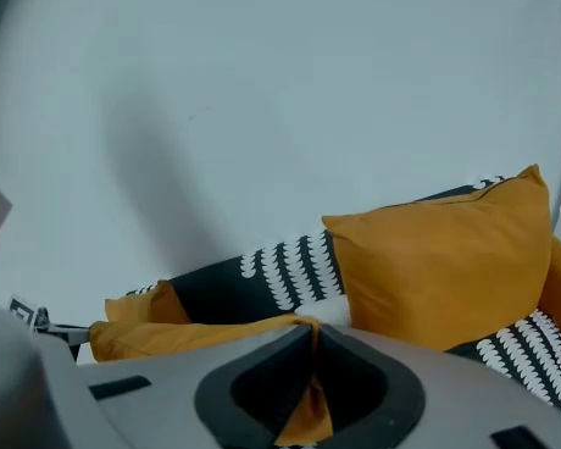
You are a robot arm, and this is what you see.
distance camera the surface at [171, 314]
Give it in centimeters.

roughly 48.4 cm

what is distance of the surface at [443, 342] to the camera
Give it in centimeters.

roughly 22.6 cm

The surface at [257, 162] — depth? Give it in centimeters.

roughly 41.4 cm

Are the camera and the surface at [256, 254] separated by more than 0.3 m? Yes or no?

yes

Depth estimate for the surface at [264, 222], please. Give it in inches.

roughly 19.1 in

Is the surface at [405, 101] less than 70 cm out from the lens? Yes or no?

yes

